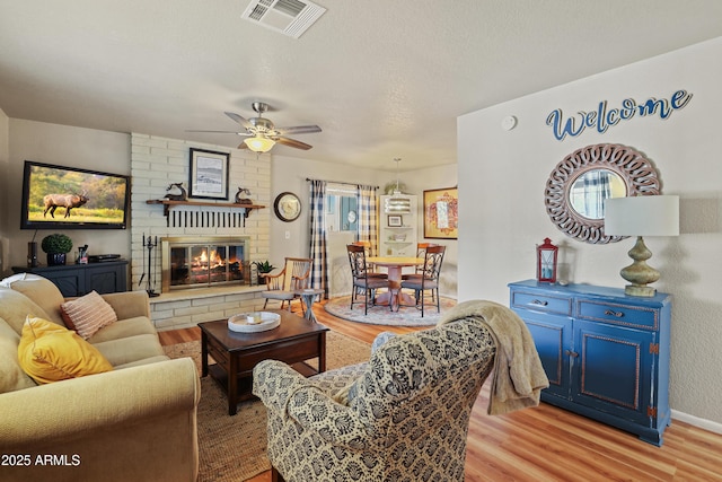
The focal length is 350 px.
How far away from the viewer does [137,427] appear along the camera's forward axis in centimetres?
142

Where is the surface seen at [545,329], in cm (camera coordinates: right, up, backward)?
(138, -66, -260)

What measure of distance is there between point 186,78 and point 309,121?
1.41 metres

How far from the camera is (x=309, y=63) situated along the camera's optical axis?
2.57 m

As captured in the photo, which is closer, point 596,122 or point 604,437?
point 604,437

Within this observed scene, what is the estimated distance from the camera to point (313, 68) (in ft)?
8.67

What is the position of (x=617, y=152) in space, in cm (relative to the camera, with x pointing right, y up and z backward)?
(193, 66, -261)

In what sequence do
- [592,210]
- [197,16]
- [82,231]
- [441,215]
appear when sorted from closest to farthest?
1. [197,16]
2. [592,210]
3. [82,231]
4. [441,215]

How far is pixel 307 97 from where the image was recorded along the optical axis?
3227 mm

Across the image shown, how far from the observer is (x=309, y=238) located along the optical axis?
6.23 meters

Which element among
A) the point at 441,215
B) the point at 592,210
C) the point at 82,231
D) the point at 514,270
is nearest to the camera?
the point at 592,210

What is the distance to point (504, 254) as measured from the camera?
10.9 feet

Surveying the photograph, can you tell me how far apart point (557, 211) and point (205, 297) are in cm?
430

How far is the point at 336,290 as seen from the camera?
21.8ft

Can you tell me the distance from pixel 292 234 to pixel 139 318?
10.7ft

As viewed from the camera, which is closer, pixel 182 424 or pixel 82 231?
pixel 182 424

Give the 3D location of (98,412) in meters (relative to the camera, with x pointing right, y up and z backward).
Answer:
(-0.98, -0.64, -1.30)

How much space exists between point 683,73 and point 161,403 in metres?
3.64

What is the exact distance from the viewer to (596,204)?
271 centimetres

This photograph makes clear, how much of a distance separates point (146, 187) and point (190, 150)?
30.2 inches

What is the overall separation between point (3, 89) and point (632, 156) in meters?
5.20

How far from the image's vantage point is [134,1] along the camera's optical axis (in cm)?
188
